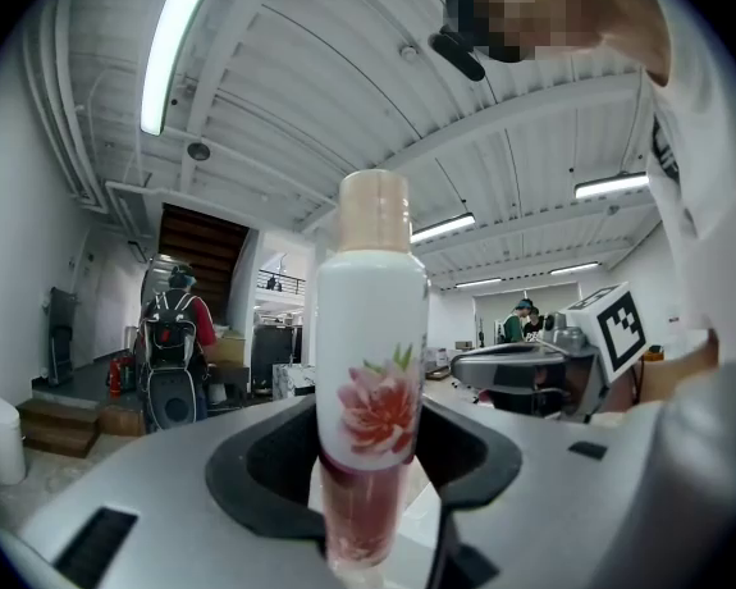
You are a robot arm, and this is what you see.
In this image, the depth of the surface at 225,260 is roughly 2.9 m.
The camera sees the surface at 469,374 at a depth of 0.2 m.
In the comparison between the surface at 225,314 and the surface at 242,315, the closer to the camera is the surface at 242,315.
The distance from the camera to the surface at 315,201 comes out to 2.5 m.
